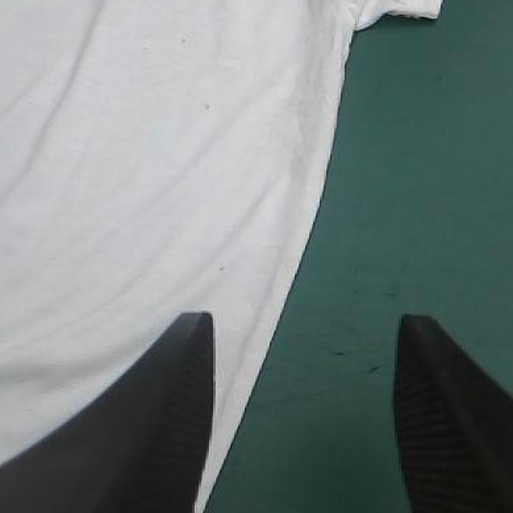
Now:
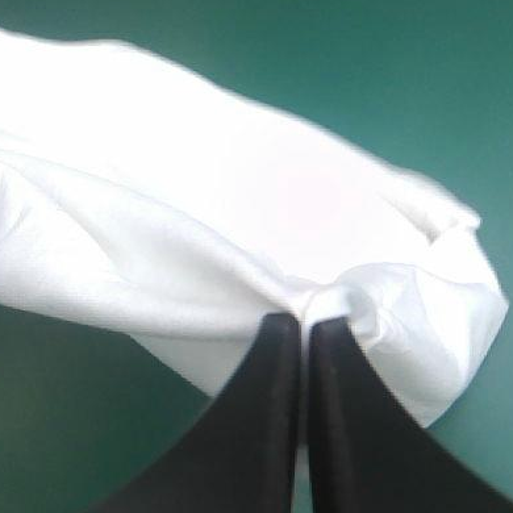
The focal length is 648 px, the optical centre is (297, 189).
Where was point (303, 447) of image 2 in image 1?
on the gripper
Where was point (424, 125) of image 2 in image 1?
out of view
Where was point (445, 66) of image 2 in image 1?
out of view
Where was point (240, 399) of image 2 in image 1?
on the gripper
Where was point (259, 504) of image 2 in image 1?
on the gripper
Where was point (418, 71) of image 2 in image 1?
out of view
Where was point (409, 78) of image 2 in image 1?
out of view
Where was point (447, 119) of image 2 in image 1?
out of view
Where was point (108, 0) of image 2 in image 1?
out of view
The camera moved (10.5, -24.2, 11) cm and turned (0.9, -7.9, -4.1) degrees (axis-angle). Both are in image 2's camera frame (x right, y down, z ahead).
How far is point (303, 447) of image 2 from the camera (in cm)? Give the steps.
In image 1: it moves with the camera, so can't triangulate
Depth by eye ≈ 10.9 cm
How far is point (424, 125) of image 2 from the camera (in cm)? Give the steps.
In image 1: out of view, so can't triangulate
Depth by eye ≈ 36.8 cm
